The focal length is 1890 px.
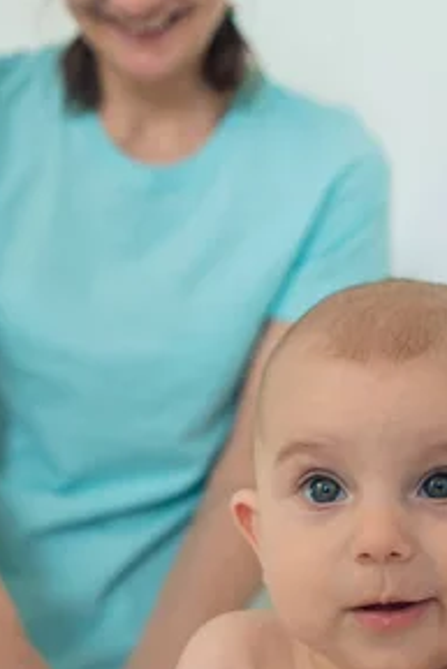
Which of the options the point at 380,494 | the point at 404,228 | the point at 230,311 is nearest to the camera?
the point at 380,494

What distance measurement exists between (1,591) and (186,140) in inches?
19.0

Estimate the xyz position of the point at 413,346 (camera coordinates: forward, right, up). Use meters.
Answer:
(0.95, 0.10, -0.01)

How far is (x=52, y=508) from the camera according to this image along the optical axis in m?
1.69

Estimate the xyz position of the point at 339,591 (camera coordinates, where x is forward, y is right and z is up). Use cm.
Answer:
(93, 6, -13)

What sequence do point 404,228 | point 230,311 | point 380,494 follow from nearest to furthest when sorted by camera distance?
point 380,494
point 230,311
point 404,228

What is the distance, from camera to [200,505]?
164cm

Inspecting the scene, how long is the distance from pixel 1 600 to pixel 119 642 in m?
0.24

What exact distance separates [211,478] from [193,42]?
0.39 metres

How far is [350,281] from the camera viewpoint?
163 cm

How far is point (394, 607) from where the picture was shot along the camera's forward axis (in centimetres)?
94

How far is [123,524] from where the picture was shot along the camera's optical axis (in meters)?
1.70

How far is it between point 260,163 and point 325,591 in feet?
2.69

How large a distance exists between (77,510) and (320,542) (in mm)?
766

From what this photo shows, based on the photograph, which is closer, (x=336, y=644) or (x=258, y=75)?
(x=336, y=644)

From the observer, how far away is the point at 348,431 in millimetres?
938

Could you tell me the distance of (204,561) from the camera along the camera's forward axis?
1526mm

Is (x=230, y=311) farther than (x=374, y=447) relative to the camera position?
Yes

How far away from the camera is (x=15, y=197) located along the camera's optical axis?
174cm

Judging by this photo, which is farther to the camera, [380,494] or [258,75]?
[258,75]

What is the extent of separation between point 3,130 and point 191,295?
0.24 m

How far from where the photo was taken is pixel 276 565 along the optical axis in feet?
3.18

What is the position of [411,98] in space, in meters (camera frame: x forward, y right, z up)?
(2.04, 0.20, 0.26)
